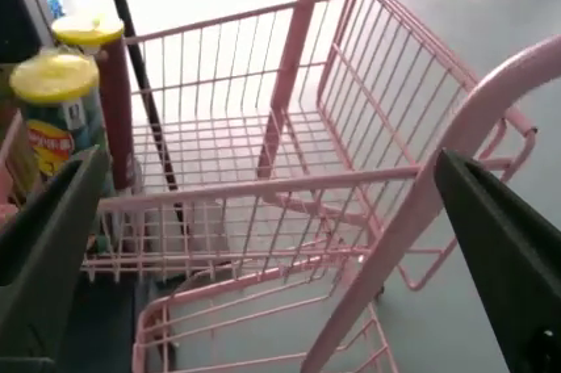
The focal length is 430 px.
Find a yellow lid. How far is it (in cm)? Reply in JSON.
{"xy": [54, 78], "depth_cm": 34.3}
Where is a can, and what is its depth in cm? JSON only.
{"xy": [88, 33], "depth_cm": 41.7}
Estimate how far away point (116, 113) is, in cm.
47.9
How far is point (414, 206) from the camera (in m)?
0.343
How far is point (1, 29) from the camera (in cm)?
61.9
